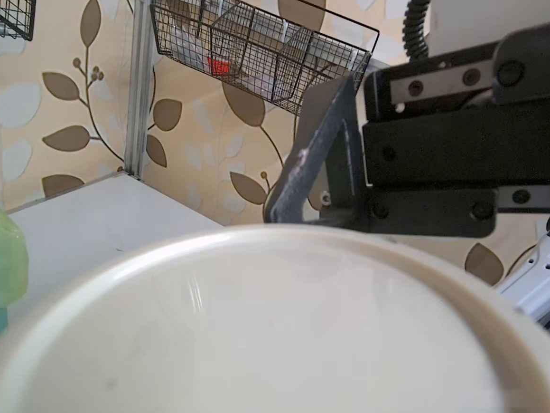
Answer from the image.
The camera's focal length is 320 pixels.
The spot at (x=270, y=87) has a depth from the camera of 0.592 m.
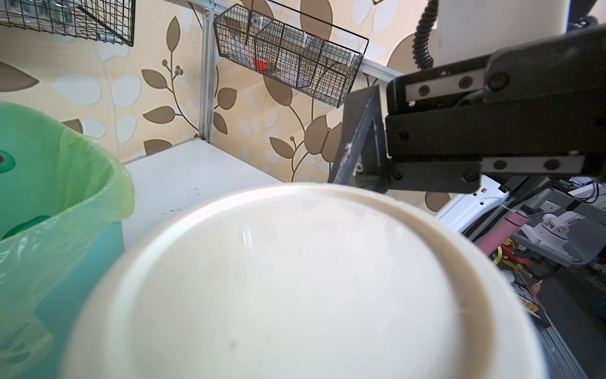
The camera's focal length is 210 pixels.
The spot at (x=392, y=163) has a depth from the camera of 0.146 m.
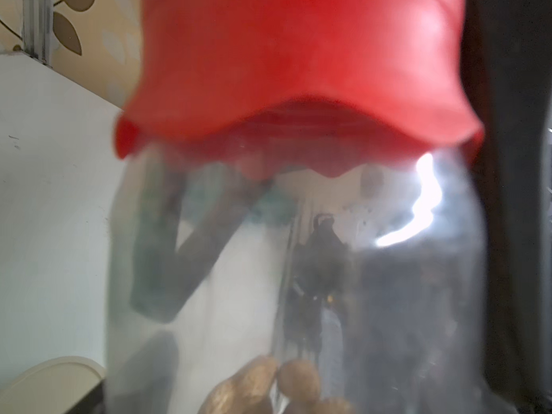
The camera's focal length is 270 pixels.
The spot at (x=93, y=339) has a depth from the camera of 0.324 m.
